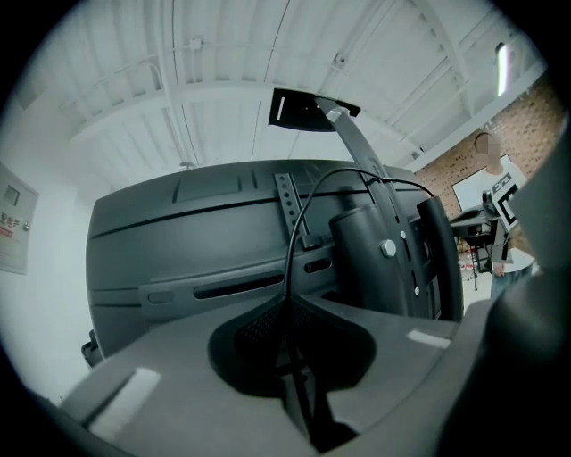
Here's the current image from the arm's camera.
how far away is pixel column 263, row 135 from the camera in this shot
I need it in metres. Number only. 1.42
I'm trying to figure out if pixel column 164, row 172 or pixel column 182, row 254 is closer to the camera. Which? pixel column 182, row 254
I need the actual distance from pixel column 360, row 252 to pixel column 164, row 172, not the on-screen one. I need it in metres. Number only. 2.28
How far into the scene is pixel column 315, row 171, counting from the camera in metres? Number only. 0.30
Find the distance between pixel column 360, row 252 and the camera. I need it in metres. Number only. 0.10
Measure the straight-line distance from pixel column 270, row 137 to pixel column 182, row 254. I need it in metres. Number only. 1.75
